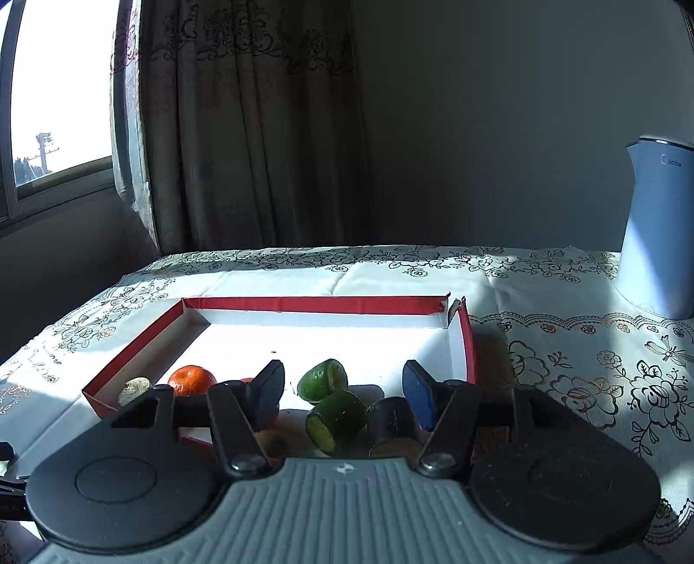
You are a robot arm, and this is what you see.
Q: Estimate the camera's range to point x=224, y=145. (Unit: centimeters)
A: Depth: 77.6 centimeters.
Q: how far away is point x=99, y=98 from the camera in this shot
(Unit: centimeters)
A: Around 64.0 centimeters.
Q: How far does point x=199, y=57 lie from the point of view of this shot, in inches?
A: Approximately 25.0 inches.
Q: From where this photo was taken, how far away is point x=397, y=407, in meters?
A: That's 0.192 meters.
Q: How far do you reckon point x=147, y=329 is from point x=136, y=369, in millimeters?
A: Roughly 47 millimeters.
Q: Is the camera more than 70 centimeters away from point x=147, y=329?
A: No
